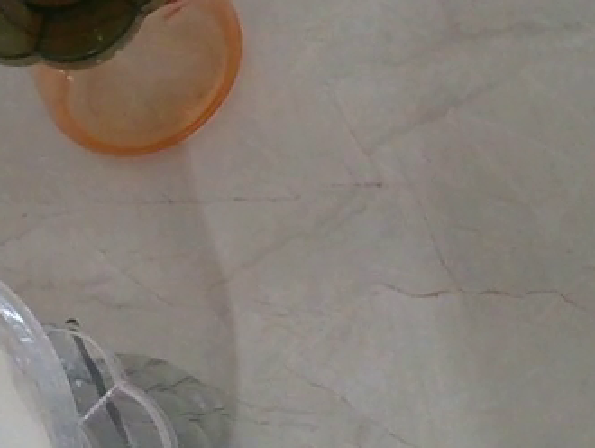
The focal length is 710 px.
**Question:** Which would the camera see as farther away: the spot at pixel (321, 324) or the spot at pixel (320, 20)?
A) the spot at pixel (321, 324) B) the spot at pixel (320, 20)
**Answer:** B)

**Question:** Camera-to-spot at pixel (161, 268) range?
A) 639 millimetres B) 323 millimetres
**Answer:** B)

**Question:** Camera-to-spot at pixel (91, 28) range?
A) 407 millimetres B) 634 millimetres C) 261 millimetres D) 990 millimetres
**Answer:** C)

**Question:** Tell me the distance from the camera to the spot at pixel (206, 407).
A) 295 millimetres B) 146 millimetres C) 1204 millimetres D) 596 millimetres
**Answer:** A)

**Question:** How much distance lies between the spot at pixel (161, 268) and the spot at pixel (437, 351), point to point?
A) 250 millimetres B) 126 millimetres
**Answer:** B)

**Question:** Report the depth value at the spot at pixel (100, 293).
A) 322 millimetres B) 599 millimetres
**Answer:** A)

